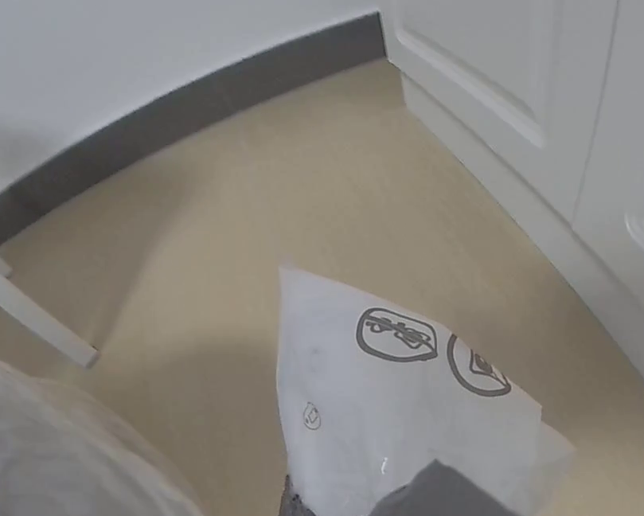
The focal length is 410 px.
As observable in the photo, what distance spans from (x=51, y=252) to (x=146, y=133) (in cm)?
27.4

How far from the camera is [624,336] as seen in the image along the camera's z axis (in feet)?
0.971

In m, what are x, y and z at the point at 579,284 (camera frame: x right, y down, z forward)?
(0.246, 0.021, 0.346)

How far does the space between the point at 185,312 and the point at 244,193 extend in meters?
0.205

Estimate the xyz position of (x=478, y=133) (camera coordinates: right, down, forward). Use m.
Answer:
(0.162, -0.136, 0.413)

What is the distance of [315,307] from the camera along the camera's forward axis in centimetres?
13.7

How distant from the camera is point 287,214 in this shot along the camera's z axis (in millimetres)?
553

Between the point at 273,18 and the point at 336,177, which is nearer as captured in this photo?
the point at 336,177

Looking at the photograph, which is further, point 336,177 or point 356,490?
point 336,177

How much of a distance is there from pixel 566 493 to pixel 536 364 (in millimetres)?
119

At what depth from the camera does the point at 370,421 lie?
0.352 ft

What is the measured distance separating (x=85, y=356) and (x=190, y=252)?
19.1cm

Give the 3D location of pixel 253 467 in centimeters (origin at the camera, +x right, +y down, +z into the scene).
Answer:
(-6.8, 18.9, 35.0)

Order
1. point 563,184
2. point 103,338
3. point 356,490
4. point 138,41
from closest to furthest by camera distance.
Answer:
1. point 356,490
2. point 563,184
3. point 103,338
4. point 138,41

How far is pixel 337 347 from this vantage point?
12.3 cm

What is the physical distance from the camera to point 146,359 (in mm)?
466

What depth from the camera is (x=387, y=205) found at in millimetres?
515

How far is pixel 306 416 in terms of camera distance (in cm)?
12.2

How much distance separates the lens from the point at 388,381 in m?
0.112

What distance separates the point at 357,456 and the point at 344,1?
2.578ft

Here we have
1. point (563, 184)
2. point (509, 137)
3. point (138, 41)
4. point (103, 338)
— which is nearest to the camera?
point (563, 184)

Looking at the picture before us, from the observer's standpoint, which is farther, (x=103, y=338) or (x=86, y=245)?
(x=86, y=245)

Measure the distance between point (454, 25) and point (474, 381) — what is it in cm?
37.6
